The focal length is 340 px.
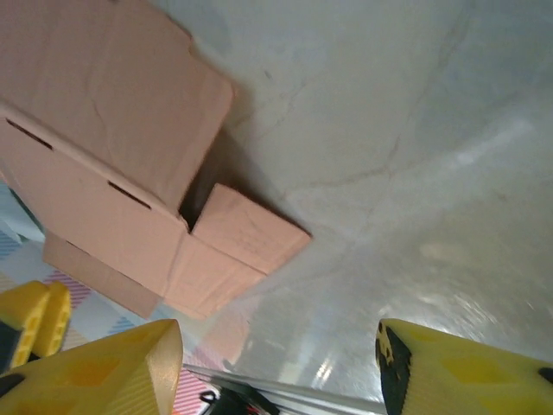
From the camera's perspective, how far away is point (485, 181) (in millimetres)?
63

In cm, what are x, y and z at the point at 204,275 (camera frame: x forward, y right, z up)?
(18.1, -3.6, -3.5)

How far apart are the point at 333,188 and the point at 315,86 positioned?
0.090 feet

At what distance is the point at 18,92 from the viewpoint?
0.287ft

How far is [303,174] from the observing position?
90 millimetres

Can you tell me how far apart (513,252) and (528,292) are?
13 mm

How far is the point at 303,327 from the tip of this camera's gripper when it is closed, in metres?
0.082

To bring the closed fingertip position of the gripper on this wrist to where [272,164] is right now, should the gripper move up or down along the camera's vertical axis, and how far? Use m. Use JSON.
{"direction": "up", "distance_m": 0.047}

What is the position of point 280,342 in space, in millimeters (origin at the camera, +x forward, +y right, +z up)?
(210, 5, -83)

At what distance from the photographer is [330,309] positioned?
138 millimetres

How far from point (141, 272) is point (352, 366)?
14.9 centimetres

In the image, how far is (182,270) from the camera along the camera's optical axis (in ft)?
0.615

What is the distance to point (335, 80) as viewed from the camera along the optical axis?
0.216 feet

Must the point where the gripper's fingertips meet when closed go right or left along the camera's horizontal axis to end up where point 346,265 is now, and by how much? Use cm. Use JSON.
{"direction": "right", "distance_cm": 2.2}

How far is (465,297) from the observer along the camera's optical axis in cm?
8.8

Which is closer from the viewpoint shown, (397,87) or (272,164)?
(397,87)

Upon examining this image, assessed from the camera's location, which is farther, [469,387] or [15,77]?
[15,77]

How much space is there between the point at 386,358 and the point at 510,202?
0.047m

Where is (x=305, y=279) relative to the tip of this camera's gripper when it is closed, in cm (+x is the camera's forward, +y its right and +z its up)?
(3.9, 1.1, 0.8)

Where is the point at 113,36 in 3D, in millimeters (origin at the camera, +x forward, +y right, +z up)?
(81, -38, 42)

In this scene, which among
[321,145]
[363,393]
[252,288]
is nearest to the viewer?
[321,145]

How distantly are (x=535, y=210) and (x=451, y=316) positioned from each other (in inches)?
1.84

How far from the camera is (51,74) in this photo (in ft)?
0.281

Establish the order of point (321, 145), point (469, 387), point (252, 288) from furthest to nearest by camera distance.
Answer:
point (252, 288), point (321, 145), point (469, 387)

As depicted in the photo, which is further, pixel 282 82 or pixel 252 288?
pixel 252 288

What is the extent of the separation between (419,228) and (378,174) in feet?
0.057

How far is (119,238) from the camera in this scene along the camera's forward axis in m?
0.190
